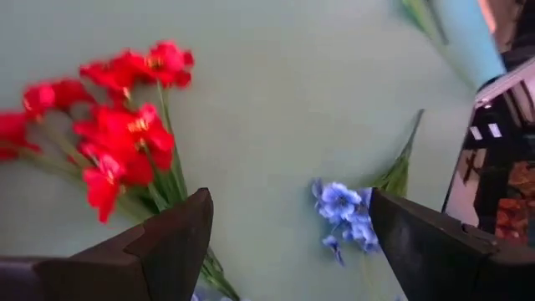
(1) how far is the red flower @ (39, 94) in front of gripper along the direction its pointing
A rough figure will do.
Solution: 7 centimetres from the fingertips.
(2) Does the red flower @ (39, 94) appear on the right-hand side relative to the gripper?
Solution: No.
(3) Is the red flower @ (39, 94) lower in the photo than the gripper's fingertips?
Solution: No.
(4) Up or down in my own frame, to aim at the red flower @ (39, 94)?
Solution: Up, in the image.
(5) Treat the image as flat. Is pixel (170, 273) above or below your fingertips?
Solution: In the image, pixel (170, 273) is below the fingertips.
